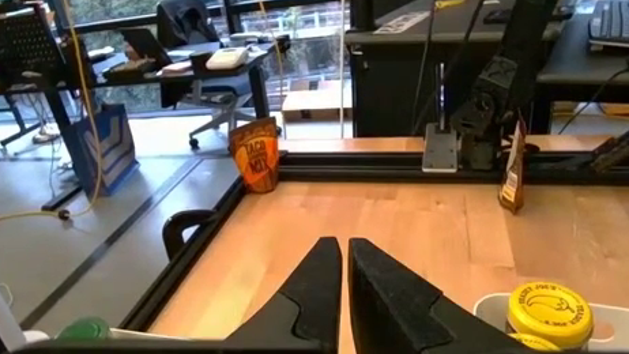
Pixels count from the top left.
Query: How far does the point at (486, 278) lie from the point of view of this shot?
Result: 48.7 centimeters from the camera.
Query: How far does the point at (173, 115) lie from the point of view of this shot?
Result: 351.1 centimeters from the camera.
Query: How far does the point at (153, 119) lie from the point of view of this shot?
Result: 350.7 centimeters from the camera.
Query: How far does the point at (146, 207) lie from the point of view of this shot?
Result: 256.7 centimeters from the camera.
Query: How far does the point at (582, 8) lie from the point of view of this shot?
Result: 123.3 centimeters from the camera.
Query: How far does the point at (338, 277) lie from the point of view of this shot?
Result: 8.2 centimeters from the camera.
